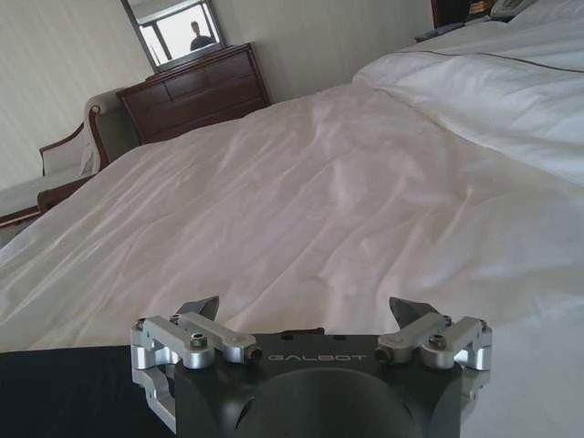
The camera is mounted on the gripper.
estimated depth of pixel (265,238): 56 centimetres
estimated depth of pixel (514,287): 32 centimetres
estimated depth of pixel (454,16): 296 centimetres
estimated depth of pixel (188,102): 291 centimetres
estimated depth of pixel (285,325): 38 centimetres
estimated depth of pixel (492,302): 31 centimetres
